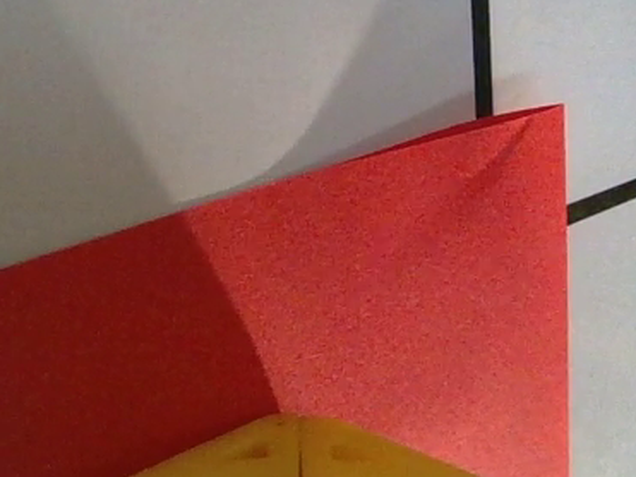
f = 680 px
how much further is pixel (585,229) than the flat red sheet at pixel (388,285) from the cam
Measure in centimetres. Return JSON.
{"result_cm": 3.1}
how much further is pixel (367,356) than pixel (162,86) from the cam
Measure in centimetres. Return JSON.
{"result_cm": 2.3}
Let me know the depth of pixel (307,309). Measure in centimetres. Return JSON.
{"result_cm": 9.0}
